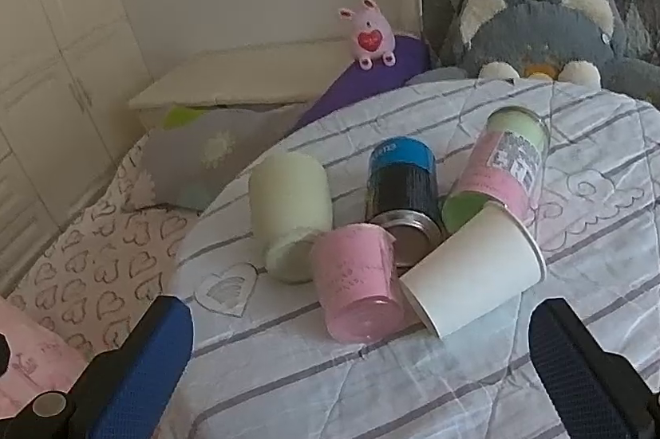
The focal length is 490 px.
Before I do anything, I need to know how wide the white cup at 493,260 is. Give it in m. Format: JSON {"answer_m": 0.059}
